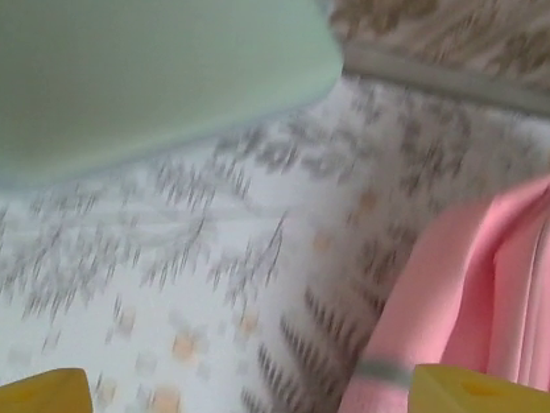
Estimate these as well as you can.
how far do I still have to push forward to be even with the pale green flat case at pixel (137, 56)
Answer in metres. 0.134
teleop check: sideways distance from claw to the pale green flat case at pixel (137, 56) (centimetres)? 4.2 to the left
